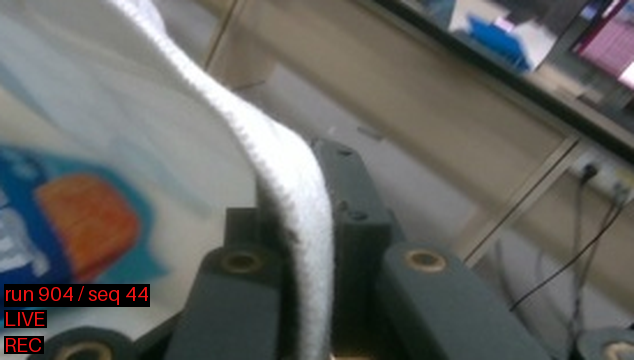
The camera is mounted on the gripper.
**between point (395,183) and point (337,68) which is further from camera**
Point (395,183)

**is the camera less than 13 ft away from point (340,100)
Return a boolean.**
True

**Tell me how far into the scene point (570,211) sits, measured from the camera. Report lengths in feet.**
Roughly 5.2 ft

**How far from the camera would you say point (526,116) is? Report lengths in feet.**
Roughly 5.1 ft

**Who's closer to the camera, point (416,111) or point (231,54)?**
Point (416,111)

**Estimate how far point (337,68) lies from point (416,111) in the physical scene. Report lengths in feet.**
Roughly 1.0 ft

